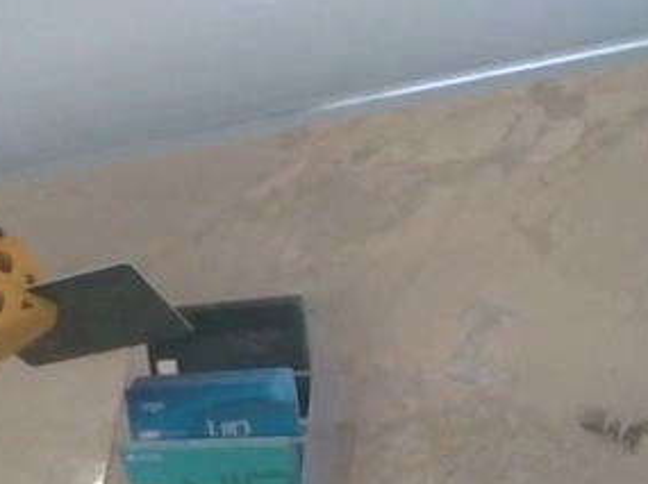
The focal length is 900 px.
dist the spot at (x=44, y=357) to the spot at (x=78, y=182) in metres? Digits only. 0.347
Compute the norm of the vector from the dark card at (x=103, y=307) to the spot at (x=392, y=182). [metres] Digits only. 0.272
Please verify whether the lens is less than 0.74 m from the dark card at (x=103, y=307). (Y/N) Y
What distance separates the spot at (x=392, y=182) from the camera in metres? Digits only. 0.583
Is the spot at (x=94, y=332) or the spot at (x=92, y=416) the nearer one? spot at (x=94, y=332)
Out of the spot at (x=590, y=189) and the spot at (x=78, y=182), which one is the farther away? spot at (x=78, y=182)
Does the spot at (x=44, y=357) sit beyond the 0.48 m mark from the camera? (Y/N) N
